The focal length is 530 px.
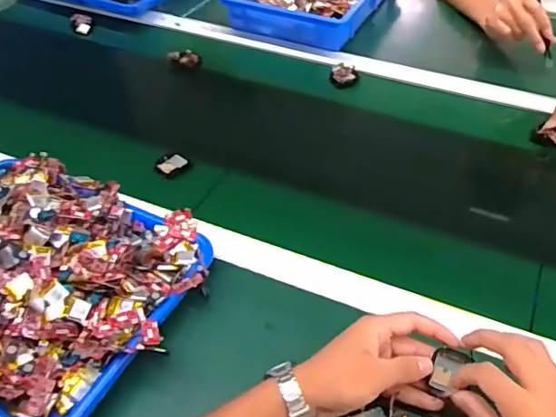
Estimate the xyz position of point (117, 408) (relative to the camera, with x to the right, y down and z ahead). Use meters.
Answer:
(-0.145, 0.182, 0.505)

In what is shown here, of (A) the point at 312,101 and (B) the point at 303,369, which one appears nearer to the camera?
(B) the point at 303,369

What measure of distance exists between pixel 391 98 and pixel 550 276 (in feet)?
1.276

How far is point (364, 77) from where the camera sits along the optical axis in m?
0.832

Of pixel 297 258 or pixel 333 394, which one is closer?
pixel 333 394

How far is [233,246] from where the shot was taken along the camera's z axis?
0.609 metres

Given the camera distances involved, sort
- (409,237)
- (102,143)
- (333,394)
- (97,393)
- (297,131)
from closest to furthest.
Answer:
(333,394), (97,393), (409,237), (297,131), (102,143)

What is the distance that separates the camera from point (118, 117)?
963 millimetres

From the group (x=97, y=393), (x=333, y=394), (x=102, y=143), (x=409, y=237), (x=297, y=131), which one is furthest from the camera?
(x=102, y=143)

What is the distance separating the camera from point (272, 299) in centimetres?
60.2

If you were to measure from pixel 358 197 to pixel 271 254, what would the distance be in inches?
10.81

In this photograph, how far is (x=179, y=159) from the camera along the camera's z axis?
0.716m

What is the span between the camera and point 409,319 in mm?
455

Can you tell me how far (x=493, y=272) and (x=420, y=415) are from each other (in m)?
0.203

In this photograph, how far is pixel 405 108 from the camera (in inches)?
33.05

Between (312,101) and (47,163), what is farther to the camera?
(312,101)

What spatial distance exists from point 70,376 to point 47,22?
1.036 meters

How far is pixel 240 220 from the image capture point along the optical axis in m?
0.671

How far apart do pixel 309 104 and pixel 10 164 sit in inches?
16.52

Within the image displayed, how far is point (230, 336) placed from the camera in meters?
0.577

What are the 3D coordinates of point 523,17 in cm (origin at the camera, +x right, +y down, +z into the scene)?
(38.3, -29.6, 79.0)

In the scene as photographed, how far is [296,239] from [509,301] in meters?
0.256

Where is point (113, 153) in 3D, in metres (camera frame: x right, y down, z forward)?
(-0.292, -0.100, 0.987)
